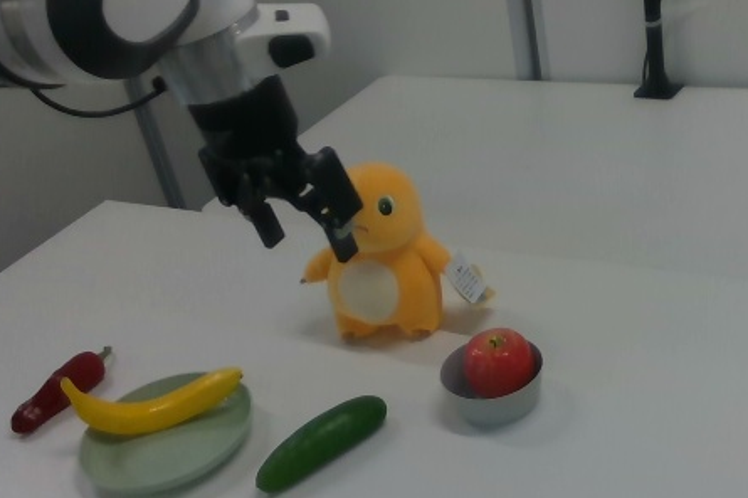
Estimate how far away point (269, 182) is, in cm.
82.5
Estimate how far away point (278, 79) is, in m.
0.80
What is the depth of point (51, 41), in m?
0.64
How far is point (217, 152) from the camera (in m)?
0.80
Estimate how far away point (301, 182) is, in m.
0.84
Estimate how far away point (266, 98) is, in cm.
78.3
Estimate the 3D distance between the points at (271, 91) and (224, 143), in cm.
5.5
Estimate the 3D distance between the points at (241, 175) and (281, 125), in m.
0.07
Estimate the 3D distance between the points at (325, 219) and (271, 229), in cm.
10.3
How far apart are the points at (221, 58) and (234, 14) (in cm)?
3.3
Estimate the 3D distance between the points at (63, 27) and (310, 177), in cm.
22.0
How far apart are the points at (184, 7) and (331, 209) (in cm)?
19.6
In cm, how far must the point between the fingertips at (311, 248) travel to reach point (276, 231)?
4.5
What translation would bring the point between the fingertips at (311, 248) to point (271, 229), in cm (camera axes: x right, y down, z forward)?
-3.9, -1.7, 1.6
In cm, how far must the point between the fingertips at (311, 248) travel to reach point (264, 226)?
4.9
